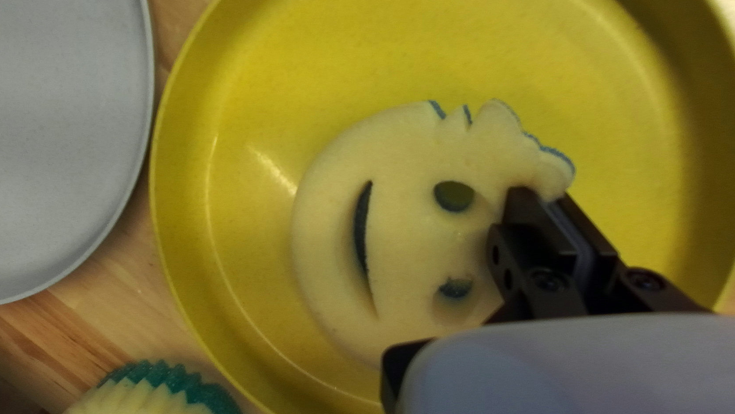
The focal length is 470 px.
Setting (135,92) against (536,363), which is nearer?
(536,363)

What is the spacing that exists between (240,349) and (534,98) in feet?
0.603

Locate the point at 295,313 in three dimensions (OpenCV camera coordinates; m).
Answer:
(-0.038, 0.055, 0.239)

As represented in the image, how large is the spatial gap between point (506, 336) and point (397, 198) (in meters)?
0.096

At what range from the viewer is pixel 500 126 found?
0.154 m

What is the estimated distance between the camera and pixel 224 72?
0.696 ft

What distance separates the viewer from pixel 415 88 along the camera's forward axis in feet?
0.687

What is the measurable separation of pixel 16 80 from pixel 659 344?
27.7cm

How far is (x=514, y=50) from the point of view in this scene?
0.202 meters

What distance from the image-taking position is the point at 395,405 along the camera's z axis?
0.284 ft

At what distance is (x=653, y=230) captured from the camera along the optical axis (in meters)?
0.214

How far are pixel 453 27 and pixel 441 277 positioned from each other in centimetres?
10.7

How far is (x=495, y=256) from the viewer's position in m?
0.146

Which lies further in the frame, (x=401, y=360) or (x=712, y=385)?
(x=401, y=360)

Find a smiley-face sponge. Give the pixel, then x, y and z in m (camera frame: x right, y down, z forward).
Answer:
(405, 242), at (0.014, 0.013, 0.171)

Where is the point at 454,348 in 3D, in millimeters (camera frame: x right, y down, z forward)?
(14, 23, 75)

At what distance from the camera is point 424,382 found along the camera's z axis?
0.071 m
